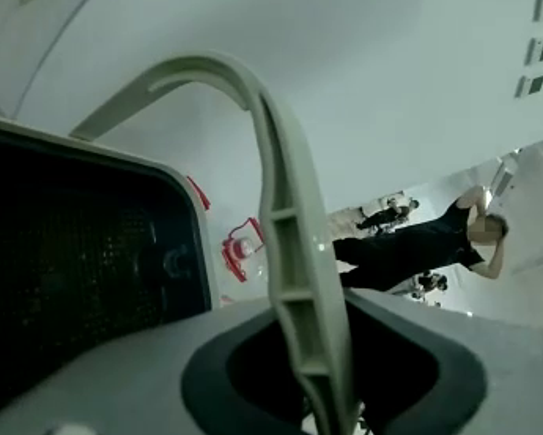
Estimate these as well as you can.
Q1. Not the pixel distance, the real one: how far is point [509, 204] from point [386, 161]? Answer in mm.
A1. ~4266mm

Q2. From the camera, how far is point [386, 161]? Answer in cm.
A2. ~66.2cm

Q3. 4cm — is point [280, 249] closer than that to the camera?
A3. No

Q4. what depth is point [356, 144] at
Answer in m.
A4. ~0.590m

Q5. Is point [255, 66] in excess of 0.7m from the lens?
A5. No

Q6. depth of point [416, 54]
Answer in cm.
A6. ~33.8cm

